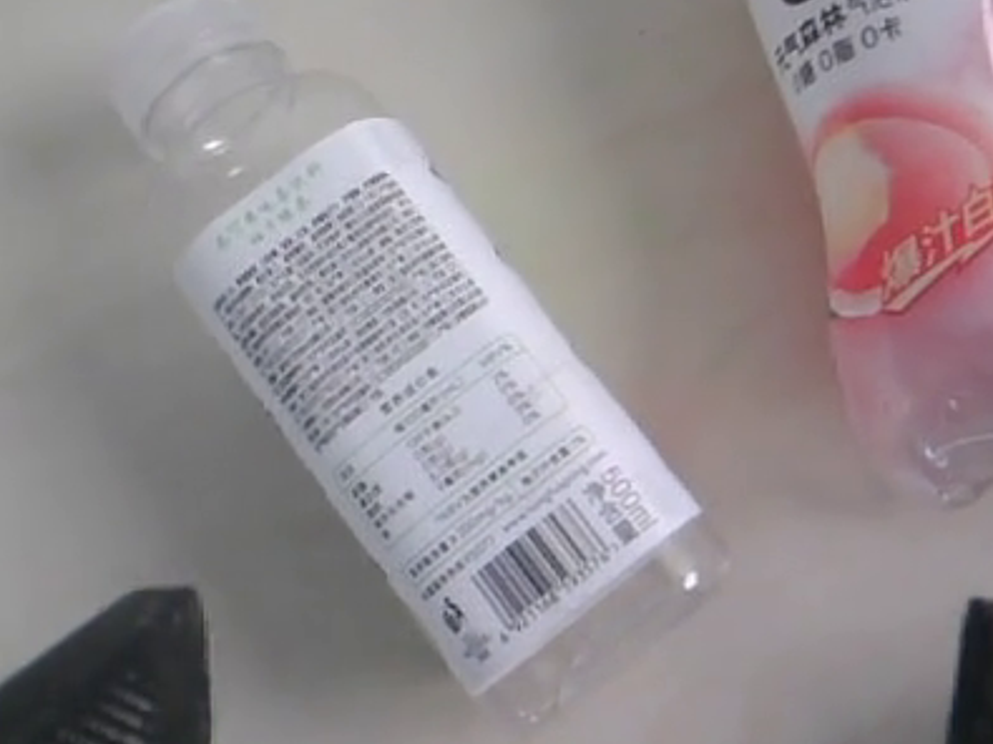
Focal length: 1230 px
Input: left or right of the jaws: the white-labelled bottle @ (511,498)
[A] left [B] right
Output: A
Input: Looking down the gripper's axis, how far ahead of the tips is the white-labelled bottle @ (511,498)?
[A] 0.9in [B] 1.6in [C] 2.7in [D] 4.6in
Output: D
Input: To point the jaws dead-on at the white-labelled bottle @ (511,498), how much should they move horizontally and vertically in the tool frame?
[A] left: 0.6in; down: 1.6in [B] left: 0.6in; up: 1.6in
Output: A
